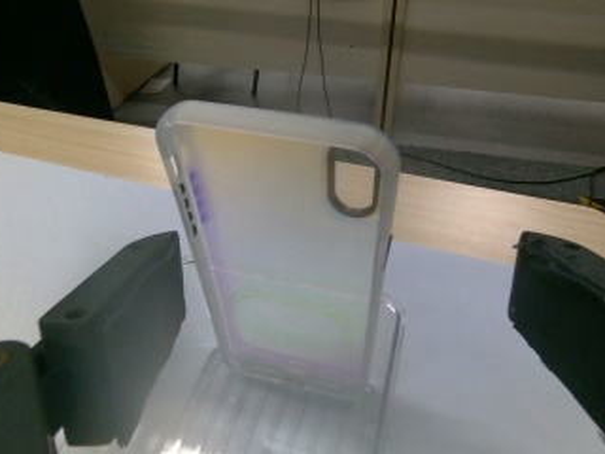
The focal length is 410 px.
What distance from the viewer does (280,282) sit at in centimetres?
16.7

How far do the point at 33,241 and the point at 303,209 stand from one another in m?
0.250

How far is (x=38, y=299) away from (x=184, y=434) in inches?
5.33

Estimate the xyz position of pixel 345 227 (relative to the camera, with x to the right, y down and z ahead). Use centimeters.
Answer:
(1.4, 0.0, 13.7)

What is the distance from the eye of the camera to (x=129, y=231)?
0.297 meters

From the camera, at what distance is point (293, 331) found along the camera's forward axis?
18.9cm

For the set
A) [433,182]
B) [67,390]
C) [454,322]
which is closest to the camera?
[67,390]

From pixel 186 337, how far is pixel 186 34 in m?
1.419

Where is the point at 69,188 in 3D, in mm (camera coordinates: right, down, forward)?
(-188, -31, 334)

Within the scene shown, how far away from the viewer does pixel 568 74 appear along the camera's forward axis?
46.54 inches

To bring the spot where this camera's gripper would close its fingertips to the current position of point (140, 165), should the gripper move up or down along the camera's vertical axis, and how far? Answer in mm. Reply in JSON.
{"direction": "up", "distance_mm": 65}

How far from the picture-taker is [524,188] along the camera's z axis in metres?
1.356

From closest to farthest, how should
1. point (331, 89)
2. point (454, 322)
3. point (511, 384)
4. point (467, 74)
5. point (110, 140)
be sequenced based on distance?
point (511, 384) < point (454, 322) < point (110, 140) < point (467, 74) < point (331, 89)

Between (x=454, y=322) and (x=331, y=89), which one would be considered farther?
(x=331, y=89)

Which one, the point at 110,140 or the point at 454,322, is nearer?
the point at 454,322

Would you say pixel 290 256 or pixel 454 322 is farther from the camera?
pixel 454 322

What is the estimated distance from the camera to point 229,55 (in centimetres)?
142.2

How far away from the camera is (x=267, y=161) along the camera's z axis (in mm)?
124

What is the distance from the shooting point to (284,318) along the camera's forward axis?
0.184m

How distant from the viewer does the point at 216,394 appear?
21.0 centimetres

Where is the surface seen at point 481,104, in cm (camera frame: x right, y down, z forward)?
(74.5, -50.8, 168.9)

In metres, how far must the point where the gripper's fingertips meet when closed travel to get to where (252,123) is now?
0.044

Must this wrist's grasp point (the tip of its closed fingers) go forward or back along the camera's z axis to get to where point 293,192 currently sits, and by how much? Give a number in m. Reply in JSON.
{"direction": "forward", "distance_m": 0.018}

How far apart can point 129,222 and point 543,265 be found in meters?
0.282

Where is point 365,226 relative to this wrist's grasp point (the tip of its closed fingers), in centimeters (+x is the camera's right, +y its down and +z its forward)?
(0.9, -0.7, 2.1)

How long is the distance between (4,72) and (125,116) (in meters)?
0.698

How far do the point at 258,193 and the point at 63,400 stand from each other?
0.081 meters
